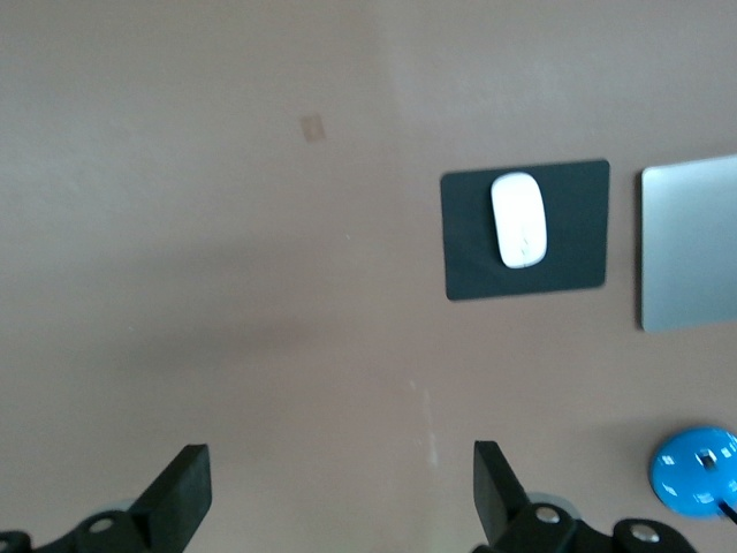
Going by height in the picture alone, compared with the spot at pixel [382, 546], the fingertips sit higher.
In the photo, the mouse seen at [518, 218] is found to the right of the gripper.
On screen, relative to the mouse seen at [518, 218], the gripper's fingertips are lower.
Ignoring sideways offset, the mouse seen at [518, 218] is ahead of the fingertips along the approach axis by 384 mm.
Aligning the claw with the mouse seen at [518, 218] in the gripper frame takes 186 mm right and 105 mm up.
